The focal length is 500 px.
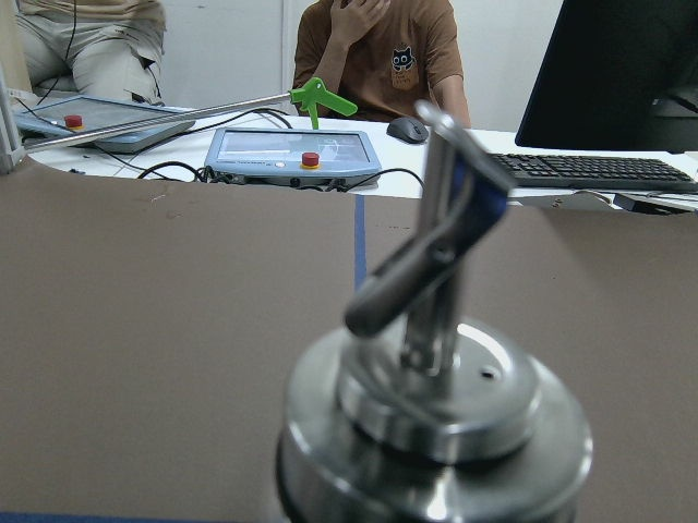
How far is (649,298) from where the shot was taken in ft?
1.424

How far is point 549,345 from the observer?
366mm

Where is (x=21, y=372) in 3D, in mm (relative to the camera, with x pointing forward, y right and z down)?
(303, -198, 68)

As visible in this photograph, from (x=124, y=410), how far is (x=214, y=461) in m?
0.065

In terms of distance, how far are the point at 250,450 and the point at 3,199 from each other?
398 millimetres

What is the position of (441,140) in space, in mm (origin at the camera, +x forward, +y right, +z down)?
(185, 33, -44)

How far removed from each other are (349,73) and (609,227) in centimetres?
112.5

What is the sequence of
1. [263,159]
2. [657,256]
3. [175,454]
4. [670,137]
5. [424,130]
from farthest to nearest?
1. [424,130]
2. [263,159]
3. [670,137]
4. [657,256]
5. [175,454]

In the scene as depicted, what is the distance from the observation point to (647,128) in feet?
2.279

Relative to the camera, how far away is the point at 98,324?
0.346 m

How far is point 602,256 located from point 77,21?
150.4 cm

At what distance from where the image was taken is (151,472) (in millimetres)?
252

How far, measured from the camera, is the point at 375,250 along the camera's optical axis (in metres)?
0.468

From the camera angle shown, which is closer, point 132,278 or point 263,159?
point 132,278

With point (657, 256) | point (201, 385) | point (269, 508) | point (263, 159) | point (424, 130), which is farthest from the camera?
point (424, 130)

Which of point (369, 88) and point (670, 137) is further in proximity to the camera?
point (369, 88)

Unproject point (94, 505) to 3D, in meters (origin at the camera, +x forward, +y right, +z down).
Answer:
(0.235, -0.120, 0.115)

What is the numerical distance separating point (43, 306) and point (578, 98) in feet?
2.053

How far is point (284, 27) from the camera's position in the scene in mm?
2212

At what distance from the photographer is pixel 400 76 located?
146.1cm

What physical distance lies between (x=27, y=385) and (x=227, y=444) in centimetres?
12.8

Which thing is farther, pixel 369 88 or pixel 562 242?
pixel 369 88

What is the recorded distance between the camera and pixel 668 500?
262 mm
